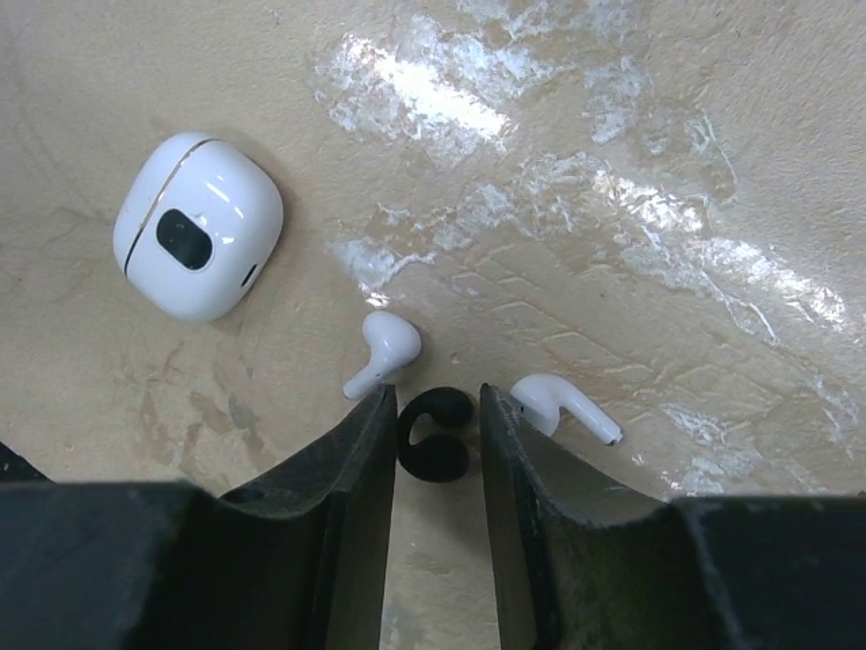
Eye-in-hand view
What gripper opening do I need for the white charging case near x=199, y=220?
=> 4.4 cm.
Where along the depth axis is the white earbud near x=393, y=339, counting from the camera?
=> 15.4 cm.
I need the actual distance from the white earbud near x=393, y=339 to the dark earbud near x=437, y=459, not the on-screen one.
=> 3.8 cm.
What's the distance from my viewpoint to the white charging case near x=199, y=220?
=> 14.9 cm.
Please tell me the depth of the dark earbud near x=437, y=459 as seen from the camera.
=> 15.8 cm.
